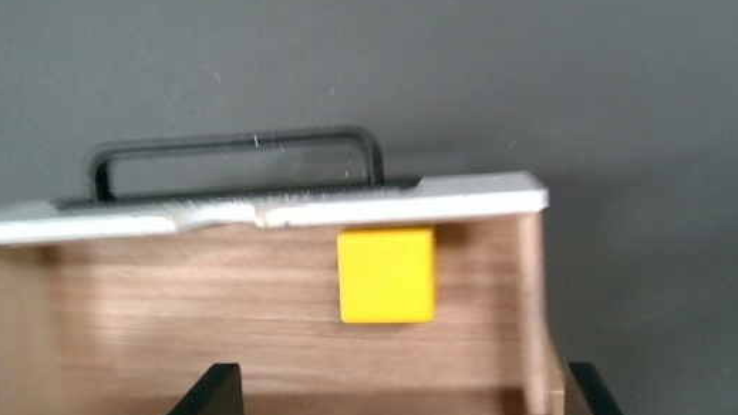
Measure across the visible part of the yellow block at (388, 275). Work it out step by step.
True span ≈ 5.0 cm
Edge pixels: (339, 275), (434, 275)
Span in the image = 434 - 339 = 95 px
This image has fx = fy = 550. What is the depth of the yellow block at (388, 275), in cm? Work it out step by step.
Distance from the camera = focal length × true span / span in the image = 550 × 5.0 / 95 = 28.9 cm
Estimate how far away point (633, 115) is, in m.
0.432
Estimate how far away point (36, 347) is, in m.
0.335
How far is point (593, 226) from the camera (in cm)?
44.7
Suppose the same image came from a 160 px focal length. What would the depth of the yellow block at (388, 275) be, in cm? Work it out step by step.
Distance from the camera = focal length × true span / span in the image = 160 × 5.0 / 95 = 8.4 cm
